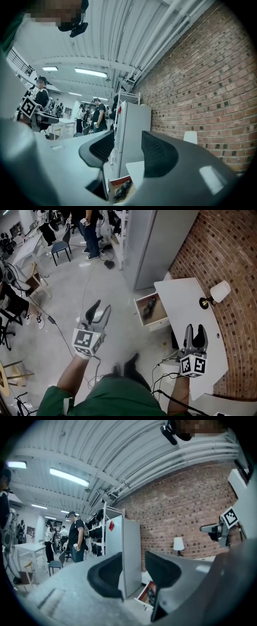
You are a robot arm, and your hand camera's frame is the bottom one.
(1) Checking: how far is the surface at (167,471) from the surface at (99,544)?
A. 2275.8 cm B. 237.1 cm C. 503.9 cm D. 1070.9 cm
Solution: B.
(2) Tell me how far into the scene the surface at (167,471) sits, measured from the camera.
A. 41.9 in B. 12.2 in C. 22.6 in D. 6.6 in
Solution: A.
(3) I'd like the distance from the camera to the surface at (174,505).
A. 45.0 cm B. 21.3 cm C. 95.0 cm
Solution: C.
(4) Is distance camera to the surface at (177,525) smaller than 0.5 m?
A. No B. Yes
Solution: A.
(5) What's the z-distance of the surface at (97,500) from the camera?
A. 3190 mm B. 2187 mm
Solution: B.
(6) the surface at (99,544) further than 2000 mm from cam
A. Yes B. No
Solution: B.
